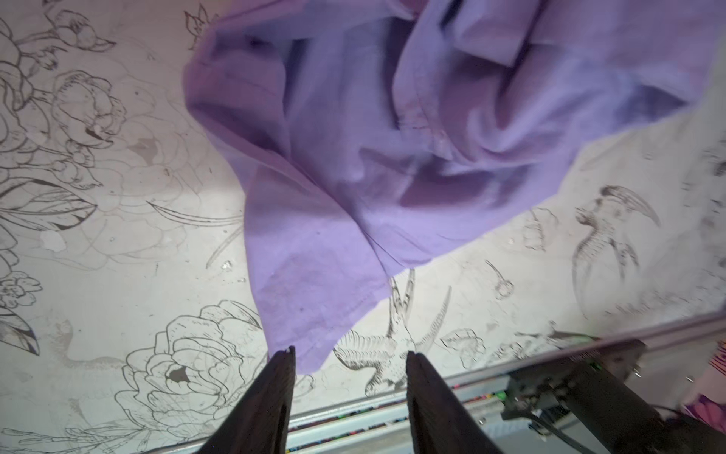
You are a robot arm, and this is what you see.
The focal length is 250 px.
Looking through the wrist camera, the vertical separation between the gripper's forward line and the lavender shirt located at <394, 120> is 7.0 cm up.
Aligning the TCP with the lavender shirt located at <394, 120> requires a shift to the right.
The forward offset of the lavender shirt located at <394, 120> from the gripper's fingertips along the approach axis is 9.8 cm.
